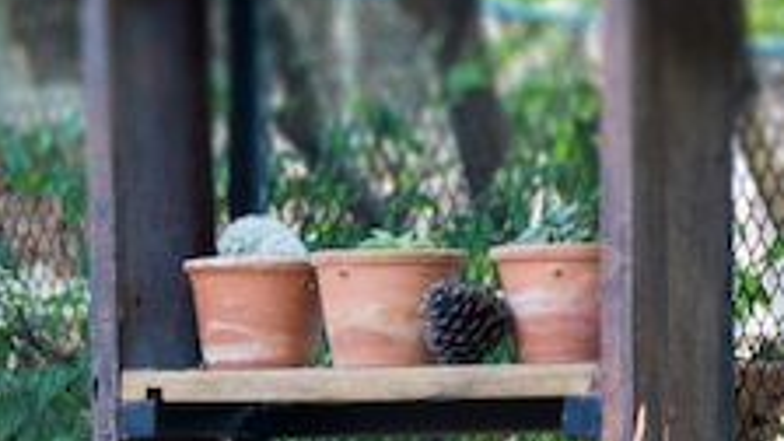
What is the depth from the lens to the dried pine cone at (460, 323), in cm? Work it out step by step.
Opposite edges: (422, 323), (512, 323)
Real size parallel to the image plane ≈ 10.1 cm
Size in the image = 512 − 422 = 90 px
Focal length ≈ 3350 px
Depth = focal length × real size / size in the image = 3350 × 10.1 / 90 = 375.9 cm
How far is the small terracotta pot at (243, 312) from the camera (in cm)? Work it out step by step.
Opposite edges: (193, 312), (319, 312)
Real size parallel to the image plane ≈ 14.6 cm
Size in the image = 319 − 193 = 126 px
Depth = focal length × real size / size in the image = 3350 × 14.6 / 126 = 388.2 cm
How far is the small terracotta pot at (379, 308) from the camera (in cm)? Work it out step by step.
Opposite edges: (312, 263), (464, 263)
Real size parallel to the image plane ≈ 17.4 cm
Size in the image = 464 − 312 = 152 px
Depth = focal length × real size / size in the image = 3350 × 17.4 / 152 = 383.5 cm
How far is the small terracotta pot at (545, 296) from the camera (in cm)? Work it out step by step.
Opposite edges: (545, 243), (545, 365)
Real size parallel to the image plane ≈ 13.5 cm
Size in the image = 365 − 243 = 122 px
Depth = focal length × real size / size in the image = 3350 × 13.5 / 122 = 370.7 cm
